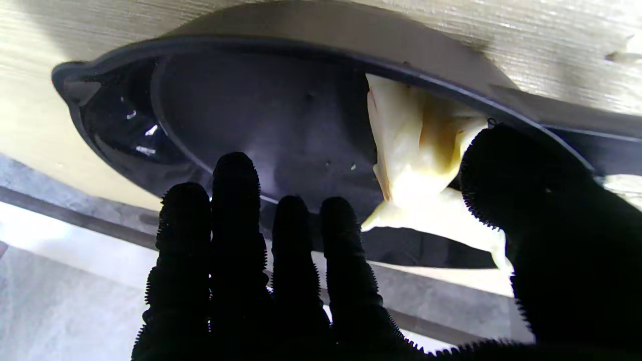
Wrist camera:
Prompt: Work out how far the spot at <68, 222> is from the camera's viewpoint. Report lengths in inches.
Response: 18.5 in

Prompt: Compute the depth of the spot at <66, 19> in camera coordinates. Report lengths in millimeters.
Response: 104 mm

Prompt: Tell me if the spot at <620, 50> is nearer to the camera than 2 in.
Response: No

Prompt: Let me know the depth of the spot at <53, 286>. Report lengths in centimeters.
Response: 42.7 cm

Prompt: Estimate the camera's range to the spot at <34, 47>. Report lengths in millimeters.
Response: 126 mm

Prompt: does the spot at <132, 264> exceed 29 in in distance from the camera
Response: No

